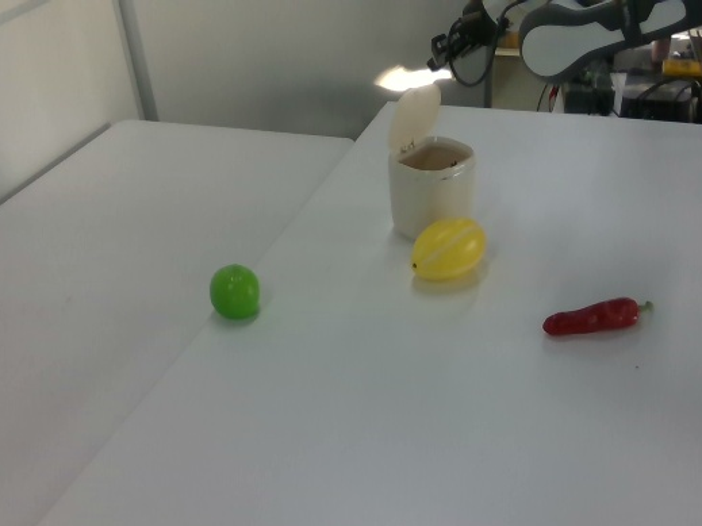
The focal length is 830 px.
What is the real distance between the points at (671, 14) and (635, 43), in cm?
5.5
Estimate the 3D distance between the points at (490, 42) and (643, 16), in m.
0.293
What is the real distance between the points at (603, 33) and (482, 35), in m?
0.247
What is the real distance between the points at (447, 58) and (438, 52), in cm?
5.7
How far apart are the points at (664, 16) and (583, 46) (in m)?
0.102
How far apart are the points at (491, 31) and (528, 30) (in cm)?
14.9
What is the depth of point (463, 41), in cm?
125.3
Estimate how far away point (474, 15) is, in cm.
121.1
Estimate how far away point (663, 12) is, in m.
0.967
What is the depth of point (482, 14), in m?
1.209
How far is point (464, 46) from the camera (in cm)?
126.8
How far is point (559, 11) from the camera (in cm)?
104.8
